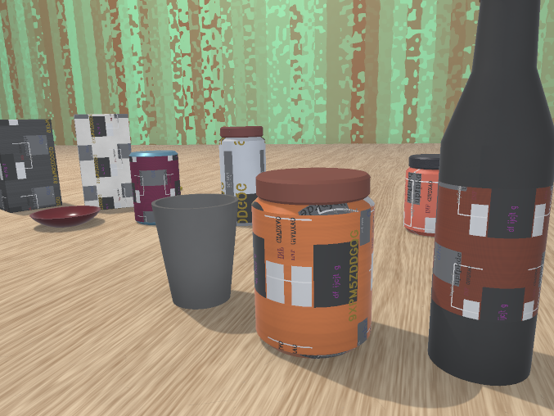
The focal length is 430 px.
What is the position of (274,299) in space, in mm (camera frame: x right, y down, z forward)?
(-2, 59, 277)

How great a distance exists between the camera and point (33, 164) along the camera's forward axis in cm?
80.3

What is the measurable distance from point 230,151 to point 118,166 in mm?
280

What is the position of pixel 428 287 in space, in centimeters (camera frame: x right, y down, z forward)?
(14.0, 7.3, 39.8)

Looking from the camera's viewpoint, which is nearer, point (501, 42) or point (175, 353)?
point (501, 42)

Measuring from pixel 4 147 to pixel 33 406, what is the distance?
2.190 ft

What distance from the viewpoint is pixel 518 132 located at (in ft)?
0.73

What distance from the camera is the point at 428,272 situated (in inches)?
17.16

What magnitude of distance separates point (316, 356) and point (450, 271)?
0.10 metres

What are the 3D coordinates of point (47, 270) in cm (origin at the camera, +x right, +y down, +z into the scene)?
(-24.9, 6.8, 46.4)

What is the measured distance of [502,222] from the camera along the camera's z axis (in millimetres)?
230

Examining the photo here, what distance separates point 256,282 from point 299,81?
265.0cm

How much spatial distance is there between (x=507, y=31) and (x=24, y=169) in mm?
813

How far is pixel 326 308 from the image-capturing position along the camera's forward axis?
0.877 ft

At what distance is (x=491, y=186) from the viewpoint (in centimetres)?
22.9

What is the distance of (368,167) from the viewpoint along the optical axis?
139.6 cm

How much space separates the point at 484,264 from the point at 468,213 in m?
0.03

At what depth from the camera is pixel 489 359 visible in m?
0.25

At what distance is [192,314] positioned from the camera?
35.1 cm
